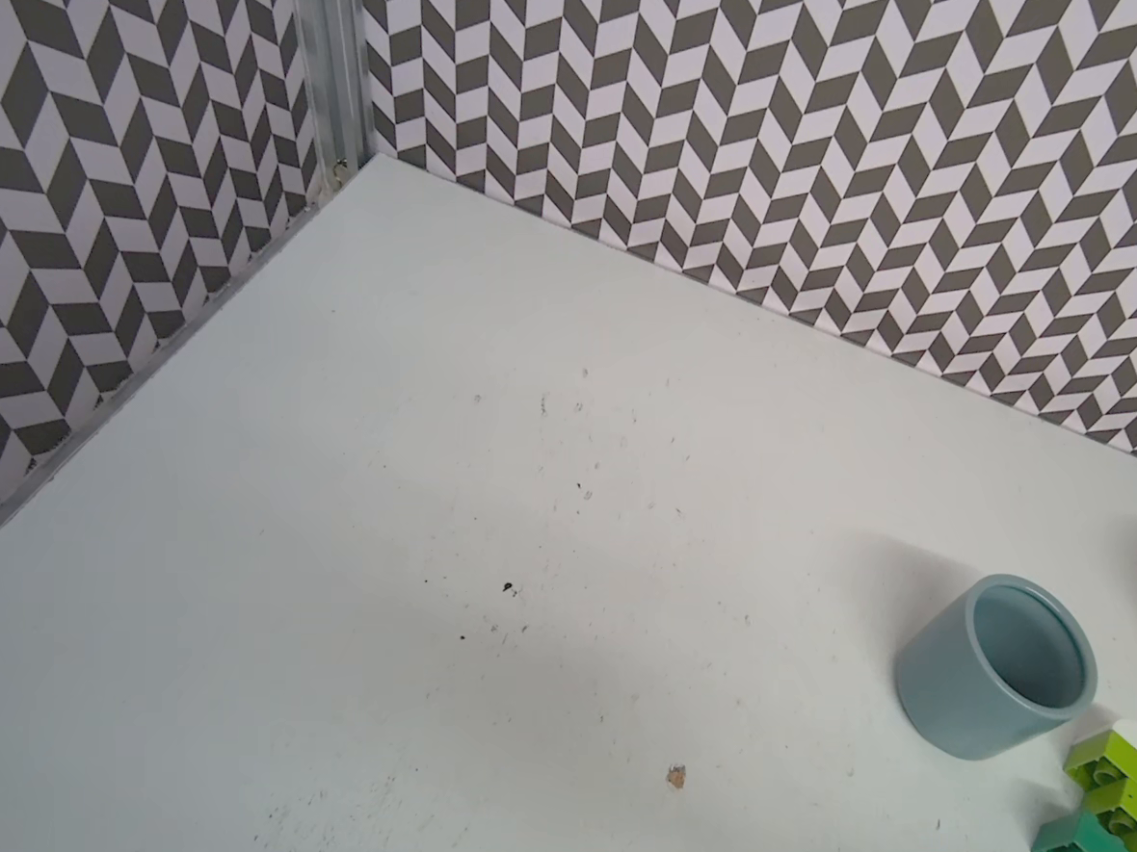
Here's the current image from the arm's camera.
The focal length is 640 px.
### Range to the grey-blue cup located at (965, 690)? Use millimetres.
About 330 millimetres

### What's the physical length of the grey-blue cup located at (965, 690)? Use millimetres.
About 100 millimetres

